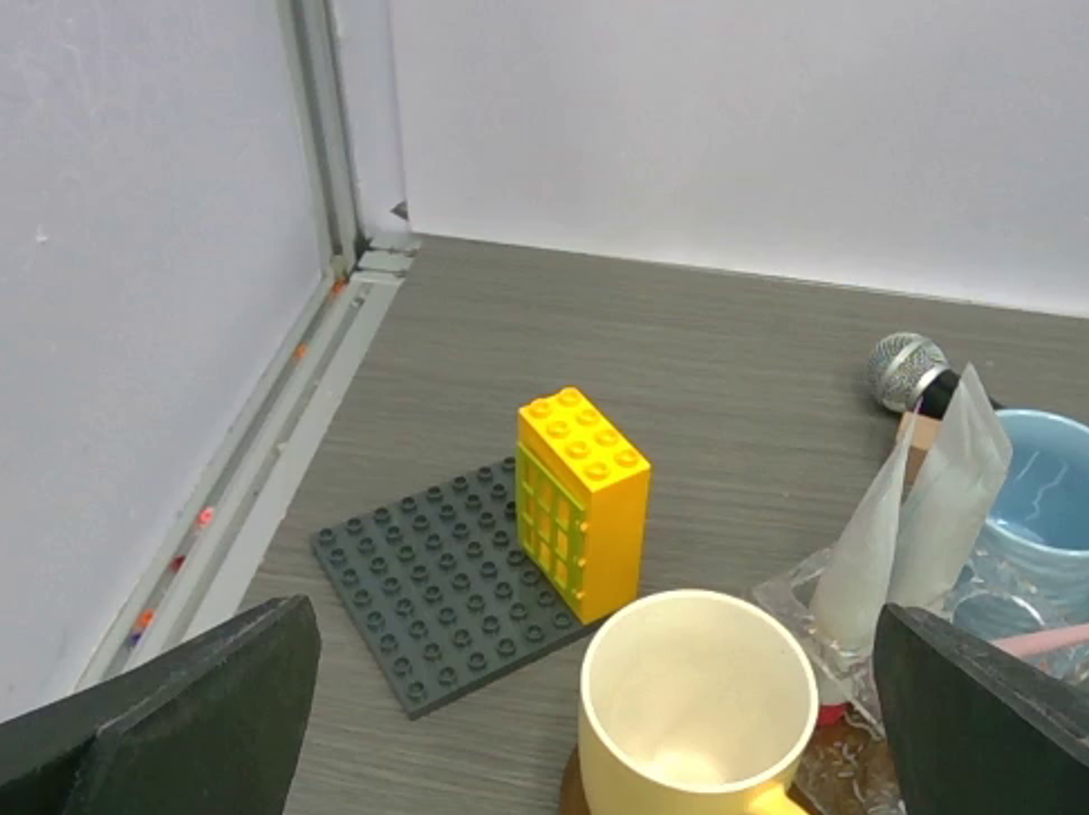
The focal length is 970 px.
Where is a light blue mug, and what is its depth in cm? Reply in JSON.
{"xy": [1067, 522], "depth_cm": 47.7}
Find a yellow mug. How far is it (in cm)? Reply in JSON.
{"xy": [697, 675], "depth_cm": 38.0}
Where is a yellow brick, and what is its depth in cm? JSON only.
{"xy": [579, 462], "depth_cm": 43.2}
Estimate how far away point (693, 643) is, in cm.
36.9
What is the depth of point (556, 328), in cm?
67.6
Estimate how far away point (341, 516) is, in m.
0.544
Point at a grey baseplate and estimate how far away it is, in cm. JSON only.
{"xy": [460, 614], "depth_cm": 49.0}
